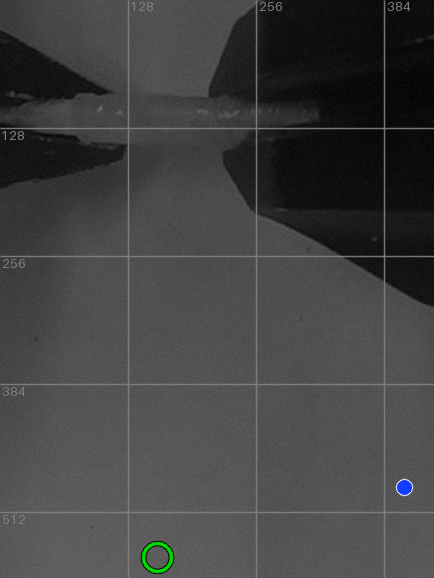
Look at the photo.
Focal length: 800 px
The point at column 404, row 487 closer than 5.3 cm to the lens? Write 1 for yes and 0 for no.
0
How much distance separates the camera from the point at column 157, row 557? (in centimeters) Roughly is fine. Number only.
12
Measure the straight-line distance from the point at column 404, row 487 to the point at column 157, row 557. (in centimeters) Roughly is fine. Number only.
4
